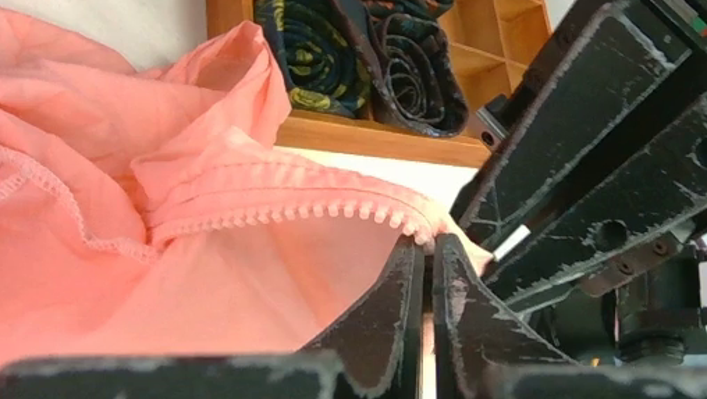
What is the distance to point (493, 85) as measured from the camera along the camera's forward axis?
0.533 m

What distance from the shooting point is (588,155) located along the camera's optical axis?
0.147 metres

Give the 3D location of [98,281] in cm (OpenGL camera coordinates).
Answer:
(-9.3, -3.0, -24.0)

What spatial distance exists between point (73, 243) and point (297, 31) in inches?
8.16

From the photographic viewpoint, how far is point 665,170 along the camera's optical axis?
13.2 centimetres

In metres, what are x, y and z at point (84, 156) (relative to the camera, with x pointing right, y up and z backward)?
(-0.110, 0.018, -0.266)

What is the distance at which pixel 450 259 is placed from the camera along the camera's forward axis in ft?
0.391

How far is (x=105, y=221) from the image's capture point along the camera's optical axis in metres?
0.242

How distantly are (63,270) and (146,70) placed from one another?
0.160 m

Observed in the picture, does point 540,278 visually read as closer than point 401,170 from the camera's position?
Yes

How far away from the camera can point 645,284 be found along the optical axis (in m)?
0.436

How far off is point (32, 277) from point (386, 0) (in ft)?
0.955

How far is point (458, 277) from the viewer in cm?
10.9

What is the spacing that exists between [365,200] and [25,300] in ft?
0.523

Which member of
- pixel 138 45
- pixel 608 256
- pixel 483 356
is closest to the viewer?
pixel 483 356

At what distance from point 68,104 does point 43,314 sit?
8.5cm

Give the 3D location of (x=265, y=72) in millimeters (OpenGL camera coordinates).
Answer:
(-43, 64, -311)

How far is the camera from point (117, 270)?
24.0 centimetres

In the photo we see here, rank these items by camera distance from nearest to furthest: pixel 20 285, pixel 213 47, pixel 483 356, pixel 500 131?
1. pixel 483 356
2. pixel 500 131
3. pixel 20 285
4. pixel 213 47

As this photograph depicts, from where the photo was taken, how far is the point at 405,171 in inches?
18.88

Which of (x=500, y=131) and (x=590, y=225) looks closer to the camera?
(x=590, y=225)

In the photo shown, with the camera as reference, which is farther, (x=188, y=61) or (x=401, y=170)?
(x=401, y=170)

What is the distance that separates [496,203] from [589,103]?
0.036 m
